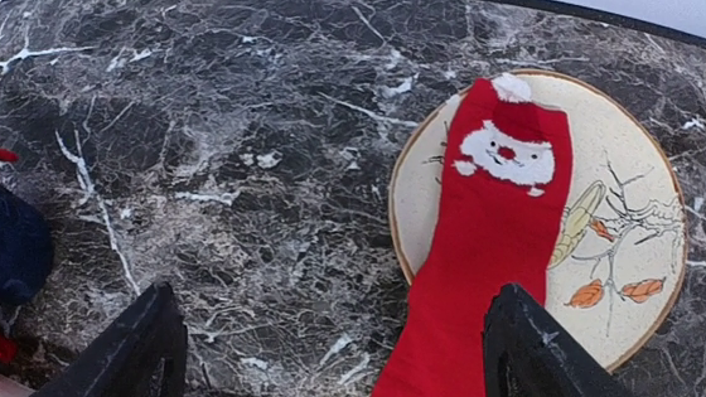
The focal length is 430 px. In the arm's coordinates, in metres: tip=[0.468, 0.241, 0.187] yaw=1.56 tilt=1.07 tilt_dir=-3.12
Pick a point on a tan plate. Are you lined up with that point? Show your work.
Tan plate: pixel (627, 233)
Spot straight below the gripper: (351, 346)
Offset right in the image ≈ 0.181 m
Offset up in the image ≈ 0.055 m
Image right, in the arm's axes = (cos(yaw), sin(yaw)) = (cos(1.56), sin(1.56)) = (0.011, 1.000)
Image up, in the arm's axes = (-sin(yaw), cos(yaw)) = (-1.000, 0.011)
Move = offset right × image right + offset up × image up = 0.181 × (0.011, 1.000) + 0.055 × (-1.000, 0.011) = (-0.053, 0.182) m
New position = tip + move = (0.468, 0.241) + (-0.053, 0.182) = (0.415, 0.423) m
Length of the move = √((-0.053)² + 0.182²) = 0.190 m
Lined up (within 0.02 m)? 0.190 ≥ 0.02, so no
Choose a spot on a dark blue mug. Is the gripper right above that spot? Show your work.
Dark blue mug: pixel (1, 246)
Spot straight below the gripper: (351, 346)
Offset right in the image ≈ -0.215 m
Offset up in the image ≈ 0.036 m
Image right, in the arm's axes = (cos(yaw), sin(yaw)) = (cos(1.56), sin(1.56)) = (0.011, 1.000)
Image up, in the arm's axes = (-sin(yaw), cos(yaw)) = (-1.000, 0.011)
Move = offset right × image right + offset up × image up = -0.215 × (0.011, 1.000) + 0.036 × (-1.000, 0.011) = (-0.038, -0.215) m
New position = tip + move = (0.468, 0.241) + (-0.038, -0.215) = (0.430, 0.026) m
Length of the move = √((-0.038)² + (-0.215)²) = 0.218 m
Lined up (within 0.02 m)? 0.218 ≥ 0.02, so no
